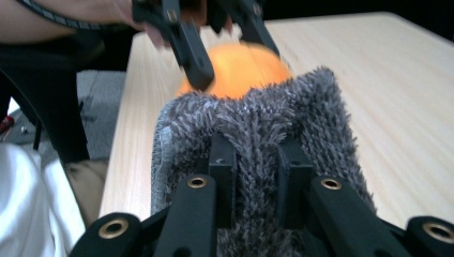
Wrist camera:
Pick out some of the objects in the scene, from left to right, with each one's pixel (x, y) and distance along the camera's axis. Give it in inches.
white cloth: [40, 214]; 10.1 in
black chair: [41, 78]; 14.4 in

